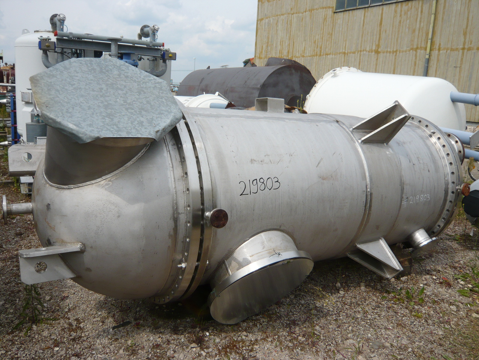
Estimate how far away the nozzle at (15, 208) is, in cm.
220.4
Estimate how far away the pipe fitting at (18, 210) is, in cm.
220.4
